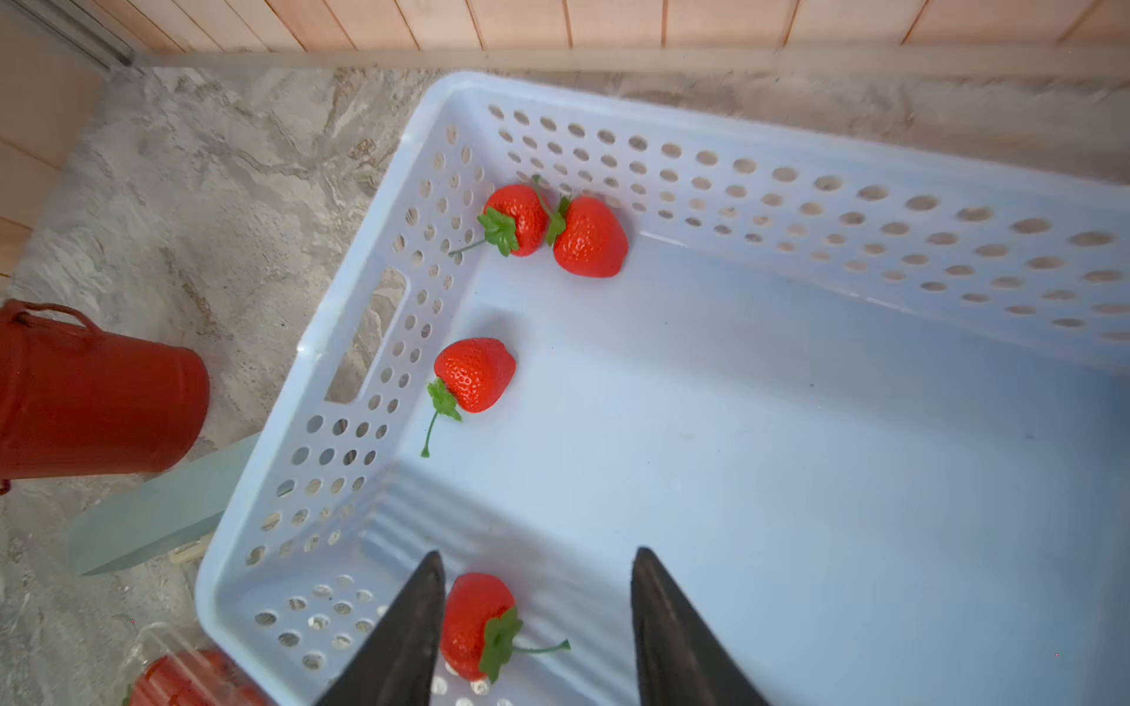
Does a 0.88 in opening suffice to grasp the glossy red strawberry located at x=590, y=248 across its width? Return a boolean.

False

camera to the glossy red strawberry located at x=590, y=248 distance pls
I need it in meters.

About 0.214 m.

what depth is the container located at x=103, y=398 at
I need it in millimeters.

About 240 mm.

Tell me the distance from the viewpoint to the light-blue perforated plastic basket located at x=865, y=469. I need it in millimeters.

About 182 mm.

